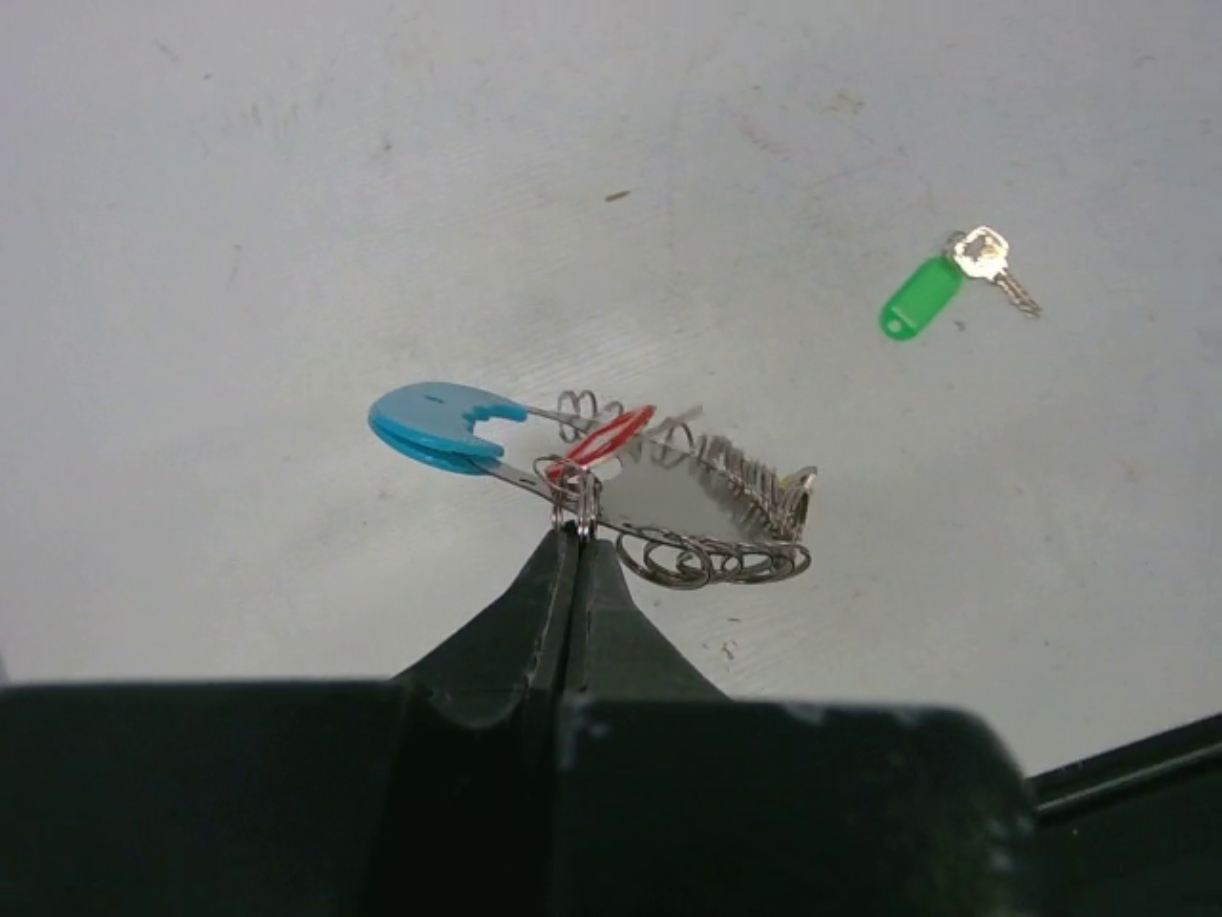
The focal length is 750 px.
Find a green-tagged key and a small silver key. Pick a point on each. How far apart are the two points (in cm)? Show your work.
Green-tagged key: at (936, 281), depth ≈ 37.4 cm
Small silver key: at (978, 249), depth ≈ 37.4 cm
Difference across the image ≈ 2.7 cm
Depth difference = 37.4 − 37.4 = 0.0 cm
Distance = √(difference across the image² + depth difference²) = √(2.7² + 0.0²) = 2.7 cm
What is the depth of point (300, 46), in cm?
39.5
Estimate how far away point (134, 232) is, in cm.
39.8
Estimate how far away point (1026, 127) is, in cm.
37.5
